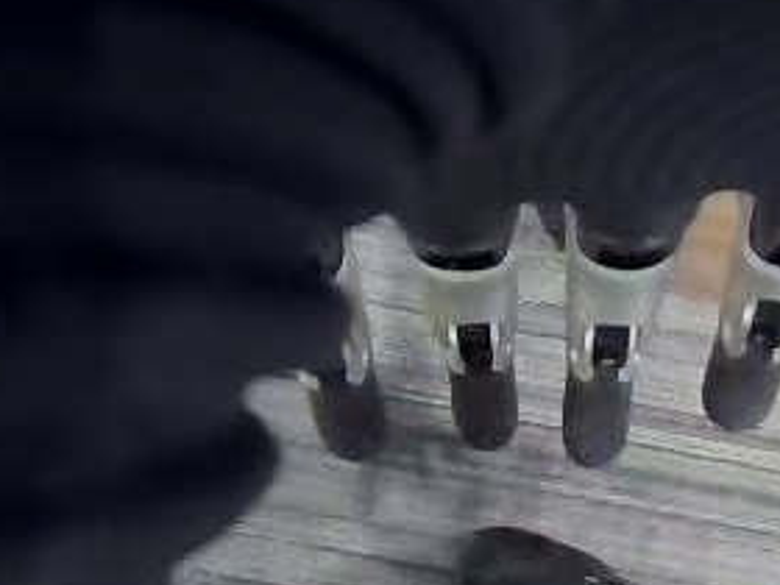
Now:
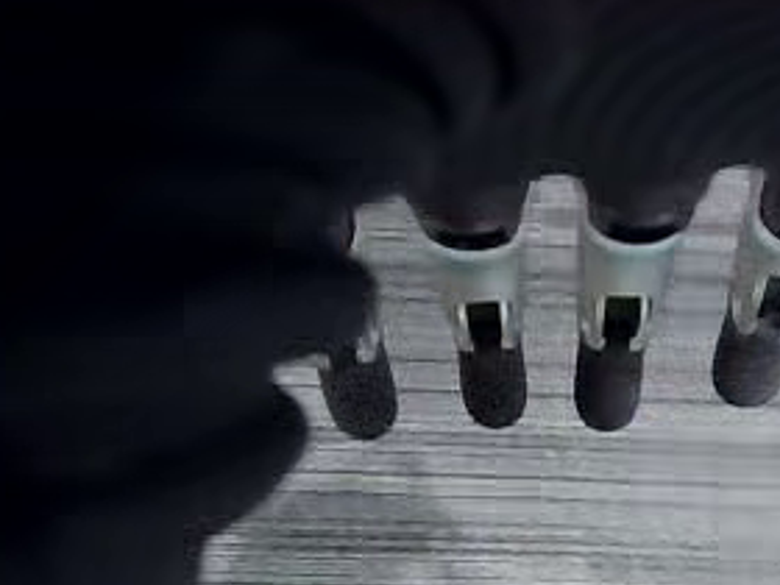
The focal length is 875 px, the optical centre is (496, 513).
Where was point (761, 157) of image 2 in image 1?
on the gripper
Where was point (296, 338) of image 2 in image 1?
on the gripper
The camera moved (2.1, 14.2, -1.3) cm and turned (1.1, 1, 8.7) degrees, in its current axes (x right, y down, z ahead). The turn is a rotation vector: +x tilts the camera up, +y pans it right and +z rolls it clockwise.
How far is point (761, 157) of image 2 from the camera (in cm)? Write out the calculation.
Match in image 1: it moves with the camera, so can't triangulate
Depth by eye: about 9.2 cm
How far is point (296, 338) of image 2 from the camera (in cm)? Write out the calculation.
Match in image 1: it moves with the camera, so can't triangulate
Depth by eye: about 6.5 cm
